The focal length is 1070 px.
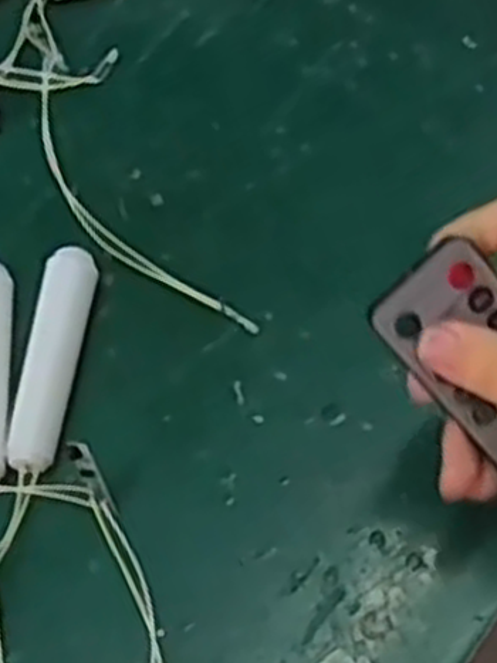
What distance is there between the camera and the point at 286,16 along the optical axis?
50.5 cm

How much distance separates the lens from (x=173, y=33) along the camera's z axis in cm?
50.8

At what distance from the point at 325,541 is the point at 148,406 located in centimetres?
8.7

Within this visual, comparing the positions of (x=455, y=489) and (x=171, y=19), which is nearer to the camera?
(x=455, y=489)

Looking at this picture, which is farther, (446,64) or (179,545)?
(446,64)

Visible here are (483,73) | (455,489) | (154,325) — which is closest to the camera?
(455,489)

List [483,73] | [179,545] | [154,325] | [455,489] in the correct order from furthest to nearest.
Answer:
[483,73] → [154,325] → [179,545] → [455,489]

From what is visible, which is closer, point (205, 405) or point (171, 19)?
point (205, 405)

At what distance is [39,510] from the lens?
380mm

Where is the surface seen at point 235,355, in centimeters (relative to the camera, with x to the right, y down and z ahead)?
(-0.5, 1.0, 41.3)

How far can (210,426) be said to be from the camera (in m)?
0.399

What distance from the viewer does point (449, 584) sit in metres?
0.354

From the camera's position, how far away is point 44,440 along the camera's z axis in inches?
15.49

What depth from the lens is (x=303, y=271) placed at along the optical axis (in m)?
0.432

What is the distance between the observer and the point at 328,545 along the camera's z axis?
1.206ft

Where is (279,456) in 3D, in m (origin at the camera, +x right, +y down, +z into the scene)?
(0.011, 0.046, 0.389)

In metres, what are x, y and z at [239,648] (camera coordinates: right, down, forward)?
(-0.003, 0.107, 0.354)

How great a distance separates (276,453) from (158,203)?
12.7 centimetres

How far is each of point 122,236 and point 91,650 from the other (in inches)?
6.77

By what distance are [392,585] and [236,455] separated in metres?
0.076

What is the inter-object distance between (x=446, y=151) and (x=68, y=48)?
0.181 metres

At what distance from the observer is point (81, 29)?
0.516 m

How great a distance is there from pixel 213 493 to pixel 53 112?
199mm
